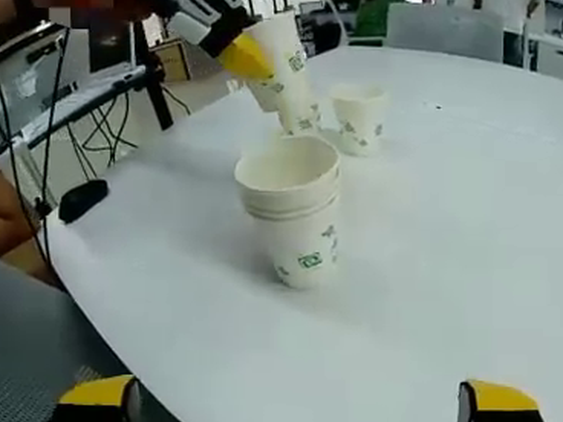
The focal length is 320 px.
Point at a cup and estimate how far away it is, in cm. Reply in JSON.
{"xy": [358, 103], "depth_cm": 36.2}
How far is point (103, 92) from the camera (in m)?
0.461
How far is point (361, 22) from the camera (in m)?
2.073
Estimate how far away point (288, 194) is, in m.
0.198
